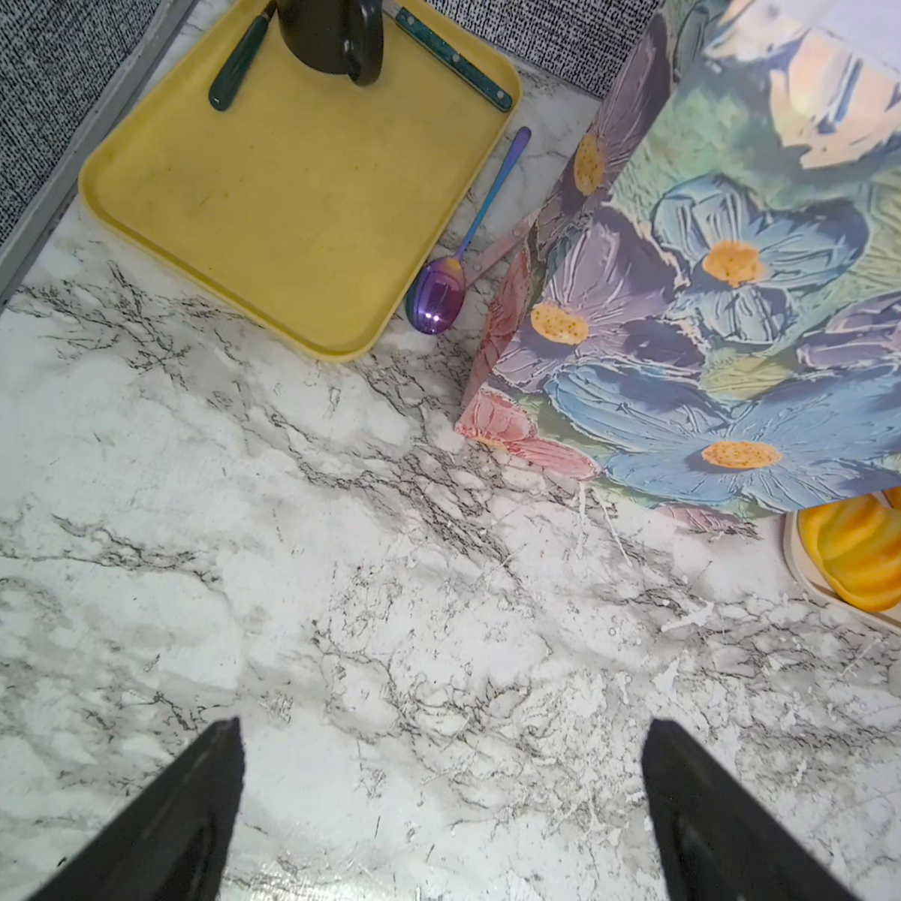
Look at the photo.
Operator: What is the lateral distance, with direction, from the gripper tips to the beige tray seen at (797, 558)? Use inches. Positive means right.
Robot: 10.9
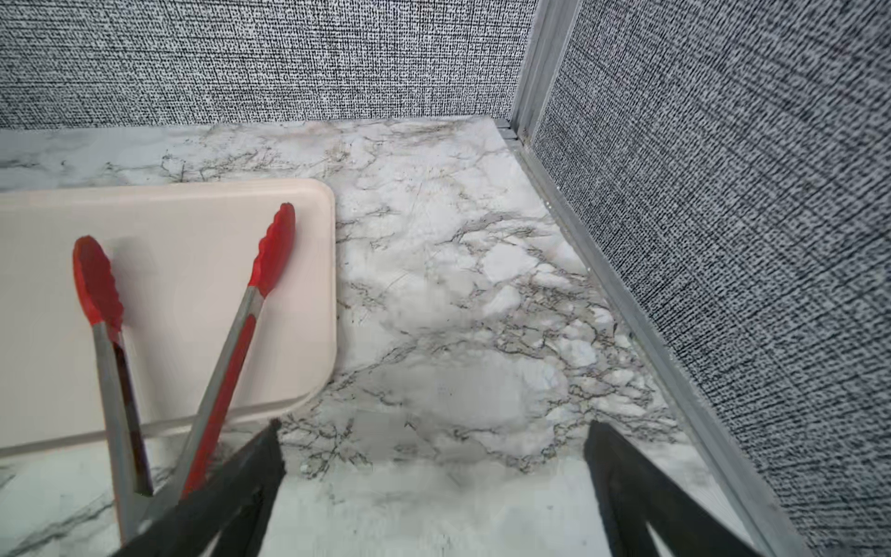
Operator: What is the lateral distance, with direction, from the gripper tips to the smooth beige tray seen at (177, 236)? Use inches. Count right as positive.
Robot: -9.1
